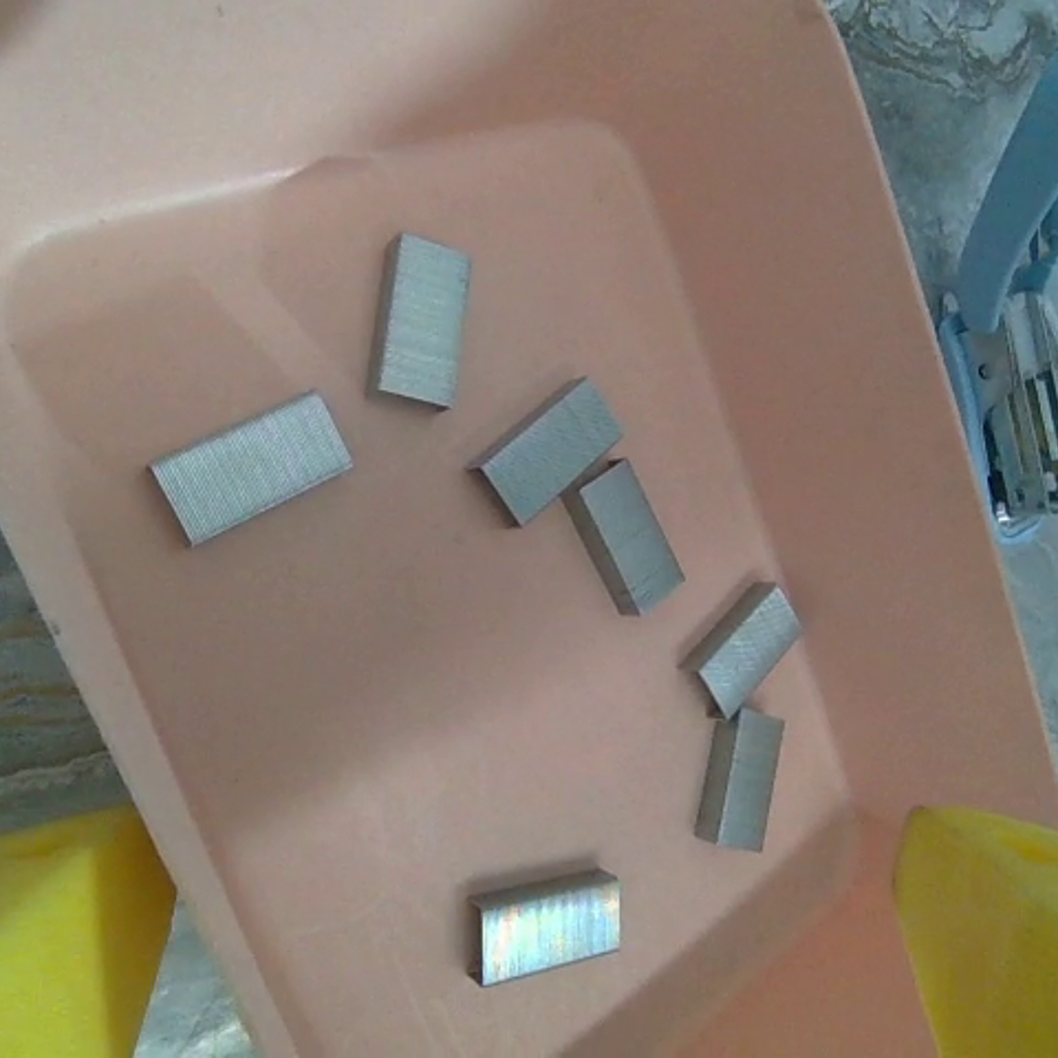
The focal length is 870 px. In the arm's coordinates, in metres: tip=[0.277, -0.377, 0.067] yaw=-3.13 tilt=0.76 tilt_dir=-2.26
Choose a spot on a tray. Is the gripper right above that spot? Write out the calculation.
Tray: pixel (825, 419)
Going straight down, the gripper lands at: (378, 786)
Error right in the image: about 0.076 m
Error up in the image: about 0.061 m
Image right, in the arm's axes = (cos(yaw), sin(yaw)) = (cos(-3.13), sin(-3.13)) = (-1.000, -0.012)
Image up, in the arm's axes = (-sin(yaw), cos(yaw)) = (0.012, -1.000)
Move = error right * image right + error up * image up = 0.076 * (-1.000, -0.012) + 0.061 * (0.012, -1.000) = (-0.075, -0.062) m
Goal = tip + move = (0.277, -0.377) + (-0.075, -0.062) = (0.202, -0.439) m
Distance to move = sqrt((-0.075)^2 + (-0.062)^2) = 0.097 m
Lined up (within 0.02 m)? 0.097 >= 0.02, so no
